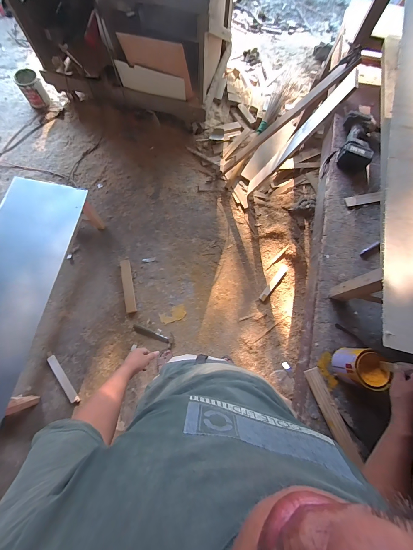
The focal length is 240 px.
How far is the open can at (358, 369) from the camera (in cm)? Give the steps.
Opposite edges: (331, 356), (391, 377)
Physical size ≈ 19.2 cm
Apparent size = √((391 − 331)² + (377 − 356)²) = 64 px
Depth = focal length × physical size ÷ apparent size = 240 × 19.2 ÷ 64 = 72.0 cm
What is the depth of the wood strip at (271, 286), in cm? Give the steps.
Opposite edges: (287, 266), (260, 300)
Physical size ≈ 29.6 cm
Apparent size = √((287 − 260)² + (300 − 266)²) = 43 px
Depth = focal length × physical size ÷ apparent size = 240 × 29.6 ÷ 43 = 165.2 cm
